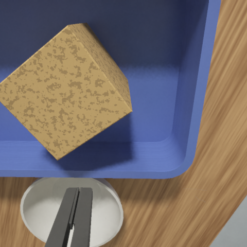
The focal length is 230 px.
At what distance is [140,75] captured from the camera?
23.2cm

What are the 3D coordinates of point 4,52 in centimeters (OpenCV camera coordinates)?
(-11.7, -6.9, 22.0)

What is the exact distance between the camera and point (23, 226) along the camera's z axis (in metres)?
0.322

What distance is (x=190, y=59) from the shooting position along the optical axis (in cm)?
19.3

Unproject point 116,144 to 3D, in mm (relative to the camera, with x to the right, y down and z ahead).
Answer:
(-8, 24, 257)

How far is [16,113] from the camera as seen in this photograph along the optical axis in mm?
152

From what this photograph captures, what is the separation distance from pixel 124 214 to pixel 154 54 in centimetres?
21.3

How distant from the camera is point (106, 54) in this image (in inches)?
7.96

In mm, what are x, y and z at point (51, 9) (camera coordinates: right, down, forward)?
(-65, -103, 205)

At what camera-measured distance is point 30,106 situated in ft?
0.493

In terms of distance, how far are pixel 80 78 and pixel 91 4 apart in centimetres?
10.0

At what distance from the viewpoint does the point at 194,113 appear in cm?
19.0

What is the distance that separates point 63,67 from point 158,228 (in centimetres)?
27.3

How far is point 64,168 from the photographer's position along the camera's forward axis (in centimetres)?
21.3

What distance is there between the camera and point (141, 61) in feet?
0.743

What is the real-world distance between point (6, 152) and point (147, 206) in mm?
188
